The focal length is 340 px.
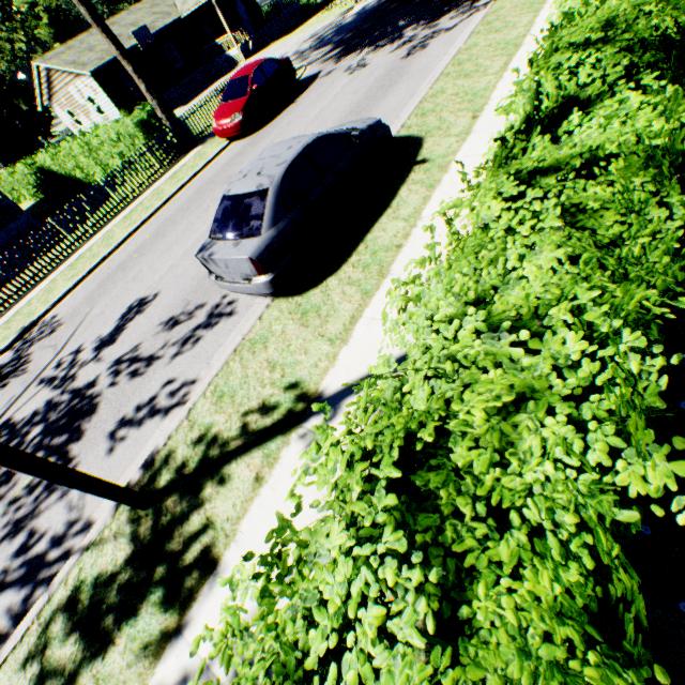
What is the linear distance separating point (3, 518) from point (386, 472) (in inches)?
289

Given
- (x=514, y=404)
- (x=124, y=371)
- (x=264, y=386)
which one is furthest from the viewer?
(x=124, y=371)

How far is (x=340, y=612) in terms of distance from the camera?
1.27 meters

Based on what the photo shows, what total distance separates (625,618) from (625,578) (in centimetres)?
11

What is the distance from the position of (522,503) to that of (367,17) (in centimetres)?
2632

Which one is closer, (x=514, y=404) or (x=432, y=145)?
(x=514, y=404)

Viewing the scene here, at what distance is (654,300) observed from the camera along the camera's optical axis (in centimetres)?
160

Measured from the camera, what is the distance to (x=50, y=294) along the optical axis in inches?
444

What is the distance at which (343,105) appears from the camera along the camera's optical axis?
1156 centimetres

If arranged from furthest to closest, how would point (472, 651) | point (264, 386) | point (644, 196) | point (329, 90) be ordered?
point (329, 90) → point (264, 386) → point (644, 196) → point (472, 651)

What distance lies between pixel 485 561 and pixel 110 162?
2379cm

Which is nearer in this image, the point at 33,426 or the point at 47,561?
the point at 47,561

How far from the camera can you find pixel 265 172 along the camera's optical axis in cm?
562

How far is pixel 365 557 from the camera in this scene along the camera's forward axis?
1.38 metres

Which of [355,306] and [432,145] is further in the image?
[432,145]

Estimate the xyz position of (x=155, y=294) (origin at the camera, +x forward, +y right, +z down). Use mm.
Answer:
(8328, -4541, -1158)

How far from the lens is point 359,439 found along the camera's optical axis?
156cm

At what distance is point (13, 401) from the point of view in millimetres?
7855

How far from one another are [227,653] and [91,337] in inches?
352

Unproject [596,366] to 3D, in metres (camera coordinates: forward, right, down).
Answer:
(1.57, 1.17, 0.11)

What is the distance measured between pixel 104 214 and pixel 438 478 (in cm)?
1750

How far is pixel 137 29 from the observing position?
1102 inches

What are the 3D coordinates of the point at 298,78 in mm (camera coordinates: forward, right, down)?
(16656, -2160, -12831)
